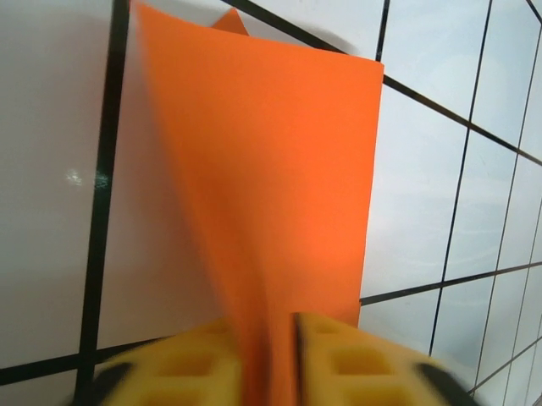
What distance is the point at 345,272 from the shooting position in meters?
0.138

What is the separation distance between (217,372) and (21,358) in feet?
0.156

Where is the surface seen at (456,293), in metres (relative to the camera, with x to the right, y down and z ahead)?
(0.128, 0.061, 0.227)

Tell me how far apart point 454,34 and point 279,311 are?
0.169 meters

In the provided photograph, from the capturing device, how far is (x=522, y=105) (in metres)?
0.257

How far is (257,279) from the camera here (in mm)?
109

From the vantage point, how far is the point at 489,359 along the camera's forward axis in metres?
0.295

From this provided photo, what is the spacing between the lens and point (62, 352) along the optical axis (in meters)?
0.079

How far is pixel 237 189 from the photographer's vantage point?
0.100 metres

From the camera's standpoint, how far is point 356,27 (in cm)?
12.7

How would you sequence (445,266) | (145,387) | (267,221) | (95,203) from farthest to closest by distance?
1. (445,266)
2. (267,221)
3. (95,203)
4. (145,387)

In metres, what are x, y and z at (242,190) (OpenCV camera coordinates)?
(-0.008, -0.004, 0.101)

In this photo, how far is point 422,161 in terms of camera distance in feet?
0.567

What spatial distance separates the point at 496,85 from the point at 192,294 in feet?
0.774

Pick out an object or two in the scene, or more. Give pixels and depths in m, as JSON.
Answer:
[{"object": "orange paper", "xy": [280, 186], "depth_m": 0.110}]

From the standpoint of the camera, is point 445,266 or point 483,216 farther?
point 483,216

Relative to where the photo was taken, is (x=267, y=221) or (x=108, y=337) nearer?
(x=108, y=337)

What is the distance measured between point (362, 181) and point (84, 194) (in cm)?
9.9
